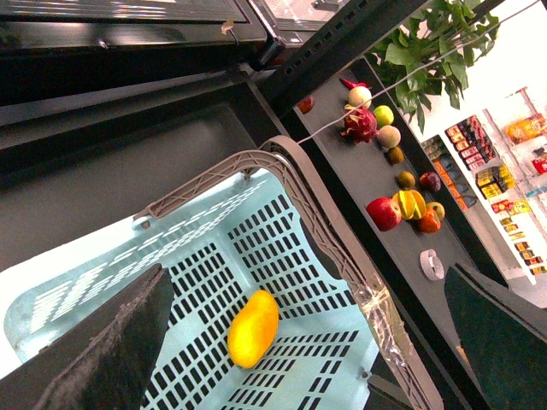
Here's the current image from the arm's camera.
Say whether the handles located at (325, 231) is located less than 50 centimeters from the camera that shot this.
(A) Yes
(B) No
(A) Yes
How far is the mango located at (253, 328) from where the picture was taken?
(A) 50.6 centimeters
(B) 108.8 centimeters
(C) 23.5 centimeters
(A) 50.6 centimeters
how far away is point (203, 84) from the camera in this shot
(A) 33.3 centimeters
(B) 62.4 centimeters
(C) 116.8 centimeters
(B) 62.4 centimeters
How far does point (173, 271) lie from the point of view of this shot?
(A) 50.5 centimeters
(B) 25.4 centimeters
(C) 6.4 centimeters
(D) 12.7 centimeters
(A) 50.5 centimeters
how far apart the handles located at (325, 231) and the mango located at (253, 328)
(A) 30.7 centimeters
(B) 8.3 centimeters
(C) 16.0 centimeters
(A) 30.7 centimeters
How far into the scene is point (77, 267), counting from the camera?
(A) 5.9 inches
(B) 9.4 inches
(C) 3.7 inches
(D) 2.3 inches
(B) 9.4 inches
